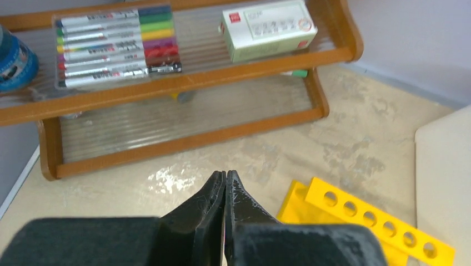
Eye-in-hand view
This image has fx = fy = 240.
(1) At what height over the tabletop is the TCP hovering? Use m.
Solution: I'd estimate 0.284 metres.
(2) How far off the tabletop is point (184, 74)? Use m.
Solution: It's 0.156 metres up.
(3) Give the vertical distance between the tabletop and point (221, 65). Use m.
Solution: It's 0.154 metres up.
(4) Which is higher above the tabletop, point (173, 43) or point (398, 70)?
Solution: It's point (173, 43).
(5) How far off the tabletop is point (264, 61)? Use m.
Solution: It's 0.158 metres up.
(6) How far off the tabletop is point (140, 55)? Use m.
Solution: It's 0.166 metres up.
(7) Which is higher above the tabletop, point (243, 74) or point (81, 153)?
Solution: Point (243, 74) is higher.
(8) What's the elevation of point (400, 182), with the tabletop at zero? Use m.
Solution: It's 0.000 metres up.
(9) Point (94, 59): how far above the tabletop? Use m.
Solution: Its height is 0.166 metres.
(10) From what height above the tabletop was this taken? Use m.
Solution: It's 0.433 metres up.
